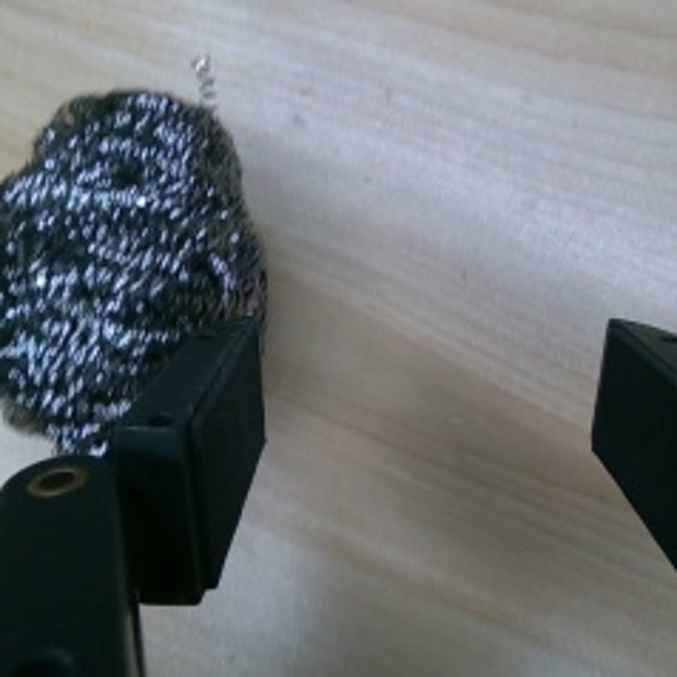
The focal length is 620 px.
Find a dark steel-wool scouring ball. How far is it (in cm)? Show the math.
Pixel: (115, 254)
Edge pixels: (23, 168), (175, 344)
Span in the image = sqrt((175 - 23)**2 + (344 - 168)**2) = 233 px
Physical span ~ 4.0 cm
Depth = focal length * physical span / span in the image = 620 * 4.0 / 233 = 10.6 cm
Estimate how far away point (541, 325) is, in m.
0.140
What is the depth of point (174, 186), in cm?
10.3
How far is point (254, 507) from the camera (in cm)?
13.8
